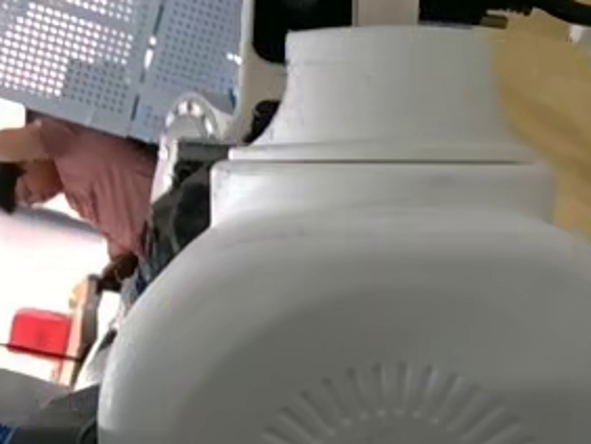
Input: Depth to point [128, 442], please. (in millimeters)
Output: It's roughly 74 mm from the lens.
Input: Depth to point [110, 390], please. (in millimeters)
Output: It's roughly 76 mm from the lens.
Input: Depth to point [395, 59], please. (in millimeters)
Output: It's roughly 83 mm from the lens.
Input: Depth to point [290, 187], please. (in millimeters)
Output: It's roughly 81 mm from the lens.
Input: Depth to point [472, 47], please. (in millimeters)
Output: It's roughly 85 mm from the lens.
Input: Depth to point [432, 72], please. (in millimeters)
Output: It's roughly 82 mm from the lens.
